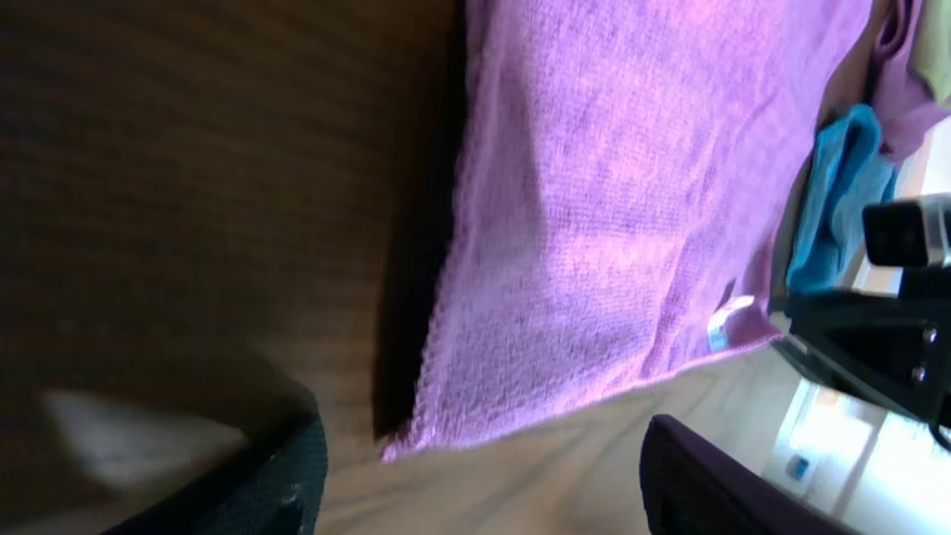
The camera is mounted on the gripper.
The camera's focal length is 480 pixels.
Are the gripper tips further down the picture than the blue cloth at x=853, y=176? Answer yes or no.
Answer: yes
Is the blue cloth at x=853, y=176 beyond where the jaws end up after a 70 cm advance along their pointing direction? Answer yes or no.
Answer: no
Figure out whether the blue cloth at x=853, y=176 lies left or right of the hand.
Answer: right
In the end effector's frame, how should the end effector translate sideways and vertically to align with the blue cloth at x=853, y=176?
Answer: right 29.9 cm / down 2.9 cm
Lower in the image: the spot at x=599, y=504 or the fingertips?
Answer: the spot at x=599, y=504
